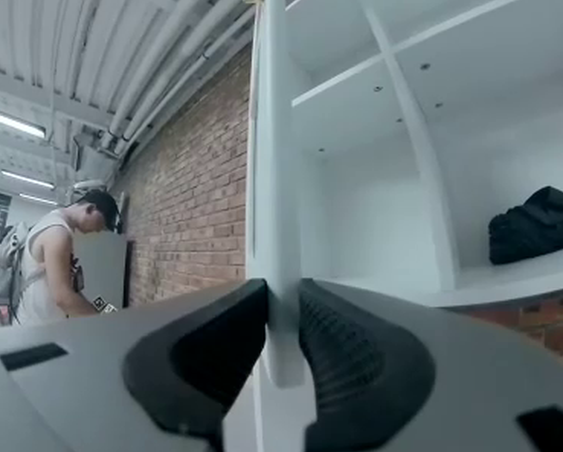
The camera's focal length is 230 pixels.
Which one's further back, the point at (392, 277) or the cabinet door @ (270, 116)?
The point at (392, 277)
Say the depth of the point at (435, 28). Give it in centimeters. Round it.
20 cm
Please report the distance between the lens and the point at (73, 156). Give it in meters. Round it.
2.87 m
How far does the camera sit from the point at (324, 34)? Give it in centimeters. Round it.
48 cm
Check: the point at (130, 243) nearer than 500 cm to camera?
Yes
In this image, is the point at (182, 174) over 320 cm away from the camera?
No
